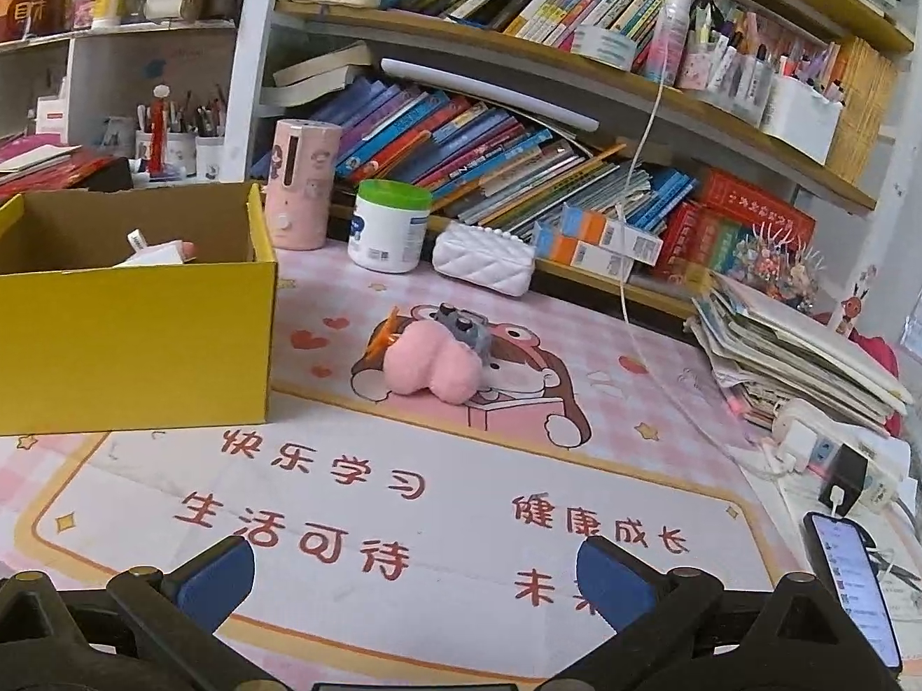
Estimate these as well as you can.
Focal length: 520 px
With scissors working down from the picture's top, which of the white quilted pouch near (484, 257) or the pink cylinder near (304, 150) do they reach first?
the pink cylinder
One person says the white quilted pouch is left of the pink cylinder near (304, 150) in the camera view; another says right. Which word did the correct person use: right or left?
right
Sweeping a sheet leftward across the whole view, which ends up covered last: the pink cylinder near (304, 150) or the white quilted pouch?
the pink cylinder
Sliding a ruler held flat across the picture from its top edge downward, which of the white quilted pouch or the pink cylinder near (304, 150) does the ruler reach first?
the pink cylinder
